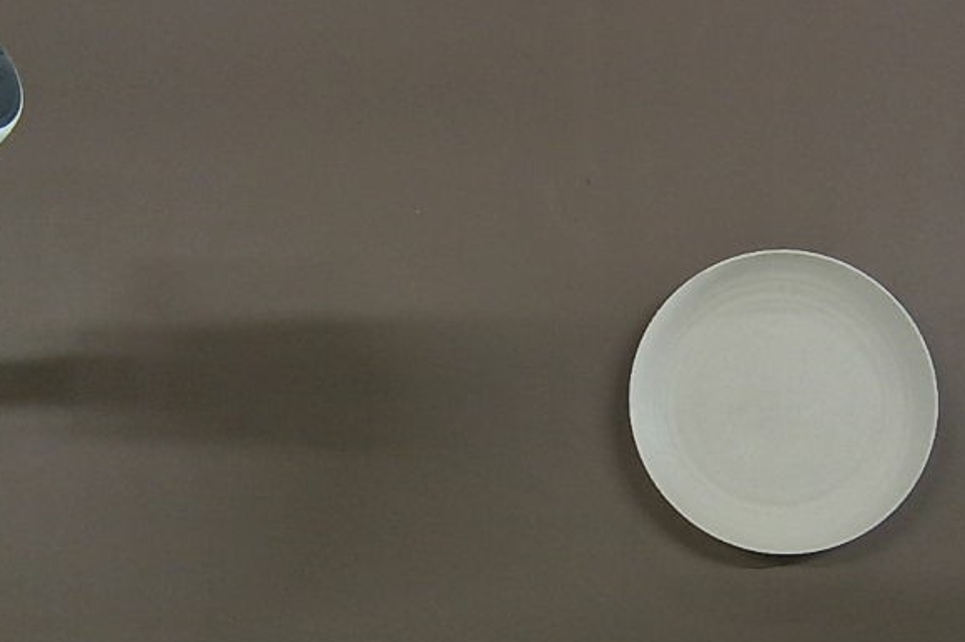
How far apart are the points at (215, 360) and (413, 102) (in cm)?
25.1
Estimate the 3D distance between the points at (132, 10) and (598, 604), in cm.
58.5
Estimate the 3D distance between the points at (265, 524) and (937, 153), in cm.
58.7
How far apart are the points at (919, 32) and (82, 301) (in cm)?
68.0
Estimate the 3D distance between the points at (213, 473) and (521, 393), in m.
0.238
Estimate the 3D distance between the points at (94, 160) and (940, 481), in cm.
69.1
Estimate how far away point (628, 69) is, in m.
0.889
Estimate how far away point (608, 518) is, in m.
0.852
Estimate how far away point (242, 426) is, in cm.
85.5
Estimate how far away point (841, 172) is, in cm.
88.1
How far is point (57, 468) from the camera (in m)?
0.847
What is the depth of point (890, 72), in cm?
88.8
